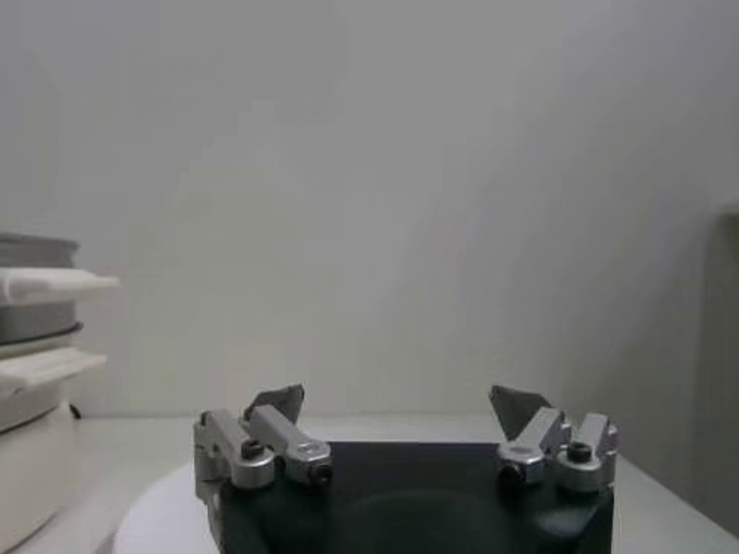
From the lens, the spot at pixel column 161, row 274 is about 66 cm away.
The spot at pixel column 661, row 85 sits 69 cm from the camera.
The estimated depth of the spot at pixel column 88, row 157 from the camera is 66 cm.
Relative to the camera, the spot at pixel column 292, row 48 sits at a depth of 65 cm.
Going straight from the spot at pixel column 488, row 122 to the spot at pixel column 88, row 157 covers 54 cm.
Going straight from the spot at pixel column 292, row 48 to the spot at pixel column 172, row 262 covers 33 cm.
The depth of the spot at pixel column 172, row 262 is 66 cm.
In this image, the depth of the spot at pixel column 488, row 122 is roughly 68 cm.
